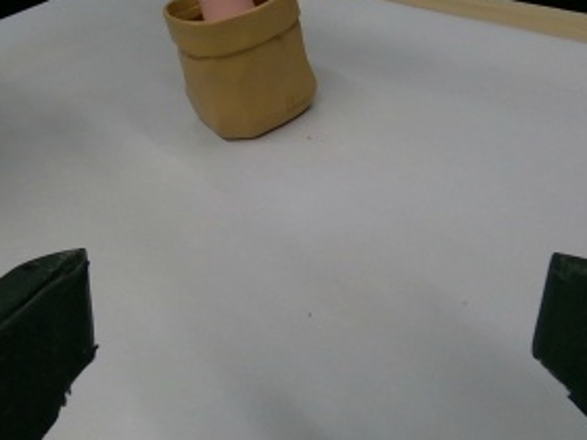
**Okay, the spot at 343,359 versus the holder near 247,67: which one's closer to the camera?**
The spot at 343,359

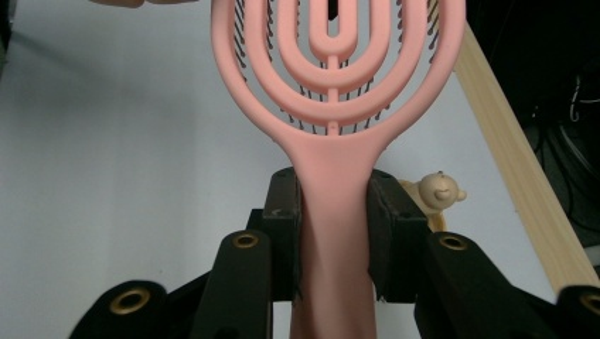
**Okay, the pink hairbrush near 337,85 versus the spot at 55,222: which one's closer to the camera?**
The pink hairbrush near 337,85

